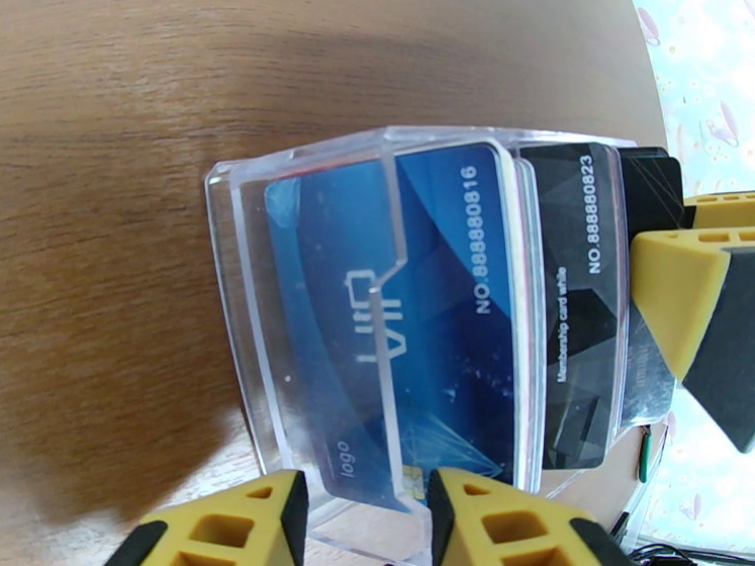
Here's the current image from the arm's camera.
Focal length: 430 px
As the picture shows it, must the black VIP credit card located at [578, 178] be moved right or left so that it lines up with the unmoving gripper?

Left

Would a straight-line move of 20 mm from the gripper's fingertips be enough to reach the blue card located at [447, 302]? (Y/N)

N

